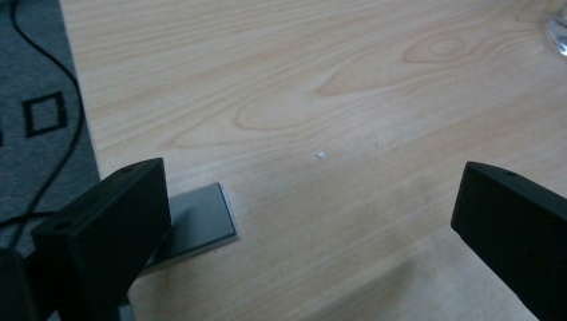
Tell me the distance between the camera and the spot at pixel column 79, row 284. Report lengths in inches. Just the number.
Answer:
2.2
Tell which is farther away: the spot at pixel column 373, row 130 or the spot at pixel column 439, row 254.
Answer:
spot at pixel column 373, row 130
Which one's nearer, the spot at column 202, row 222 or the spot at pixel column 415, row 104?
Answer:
spot at column 202, row 222
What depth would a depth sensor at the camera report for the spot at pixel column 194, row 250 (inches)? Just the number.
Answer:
3.9
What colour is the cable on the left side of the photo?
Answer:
Black
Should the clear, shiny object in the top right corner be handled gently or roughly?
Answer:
Gently
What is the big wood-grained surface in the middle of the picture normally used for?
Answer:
It looks like a tabletop, which is normally used for putting things on or working at.
